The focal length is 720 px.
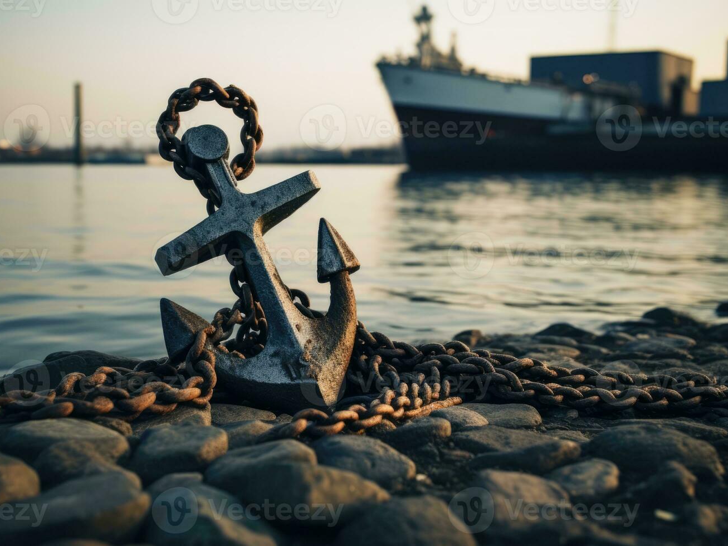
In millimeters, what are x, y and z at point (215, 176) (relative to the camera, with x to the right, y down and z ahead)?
(-572, -373, 2769)

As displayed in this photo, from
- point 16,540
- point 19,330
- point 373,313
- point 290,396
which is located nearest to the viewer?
point 16,540

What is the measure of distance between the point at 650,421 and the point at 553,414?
0.35 m

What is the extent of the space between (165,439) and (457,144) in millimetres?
38029

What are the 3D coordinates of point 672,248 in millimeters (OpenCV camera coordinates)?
(4793, -377, 11181)

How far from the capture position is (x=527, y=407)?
108 inches

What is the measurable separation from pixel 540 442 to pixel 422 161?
38644 millimetres

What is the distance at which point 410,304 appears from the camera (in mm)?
6748

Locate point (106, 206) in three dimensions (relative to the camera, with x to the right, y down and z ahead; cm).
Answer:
(-661, -170, 1835)

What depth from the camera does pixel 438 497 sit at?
1.88 m

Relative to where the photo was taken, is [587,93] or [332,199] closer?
[332,199]

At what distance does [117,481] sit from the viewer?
5.49 ft

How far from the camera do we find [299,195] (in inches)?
111

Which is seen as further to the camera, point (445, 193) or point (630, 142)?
point (630, 142)

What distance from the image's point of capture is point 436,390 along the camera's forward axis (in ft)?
8.99

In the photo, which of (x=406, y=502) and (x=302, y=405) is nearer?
(x=406, y=502)

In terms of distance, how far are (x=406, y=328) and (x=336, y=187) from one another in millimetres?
29599

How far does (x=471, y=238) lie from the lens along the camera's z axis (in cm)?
1217

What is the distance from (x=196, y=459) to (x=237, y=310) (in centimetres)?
87

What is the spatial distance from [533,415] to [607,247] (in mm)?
9171

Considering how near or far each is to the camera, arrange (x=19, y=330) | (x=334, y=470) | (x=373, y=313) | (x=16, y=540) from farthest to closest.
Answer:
(x=373, y=313), (x=19, y=330), (x=334, y=470), (x=16, y=540)

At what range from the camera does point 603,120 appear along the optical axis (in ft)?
141

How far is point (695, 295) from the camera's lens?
7.45 m
